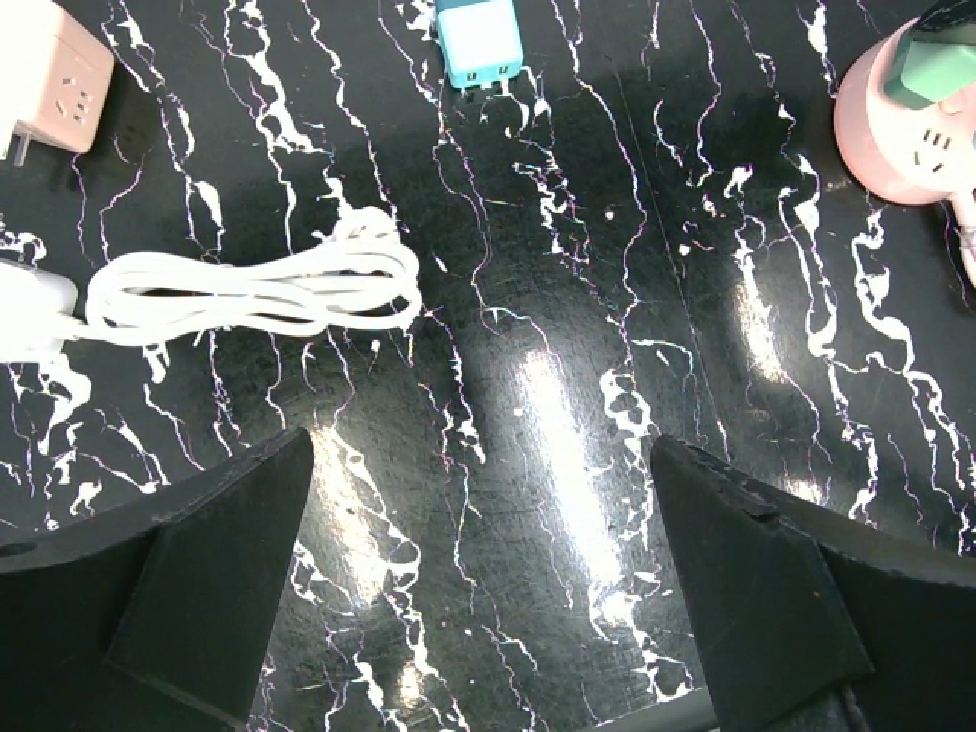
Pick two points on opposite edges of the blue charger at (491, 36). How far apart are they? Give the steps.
Actual span ~ 4.1 cm
Edge pixels: (442, 46), (518, 32)
Apparent span = sqrt((518 - 442)**2 + (46 - 32)**2) = 77 px
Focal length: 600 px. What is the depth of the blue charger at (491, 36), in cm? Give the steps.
Distance = focal length * actual span / apparent span = 600 * 4.1 / 77 = 31.9 cm
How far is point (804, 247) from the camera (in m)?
0.355
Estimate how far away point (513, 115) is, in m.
0.341
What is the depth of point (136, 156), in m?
0.327
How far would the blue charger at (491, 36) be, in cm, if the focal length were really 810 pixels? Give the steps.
Distance = focal length * actual span / apparent span = 810 * 4.1 / 77 = 43.1 cm
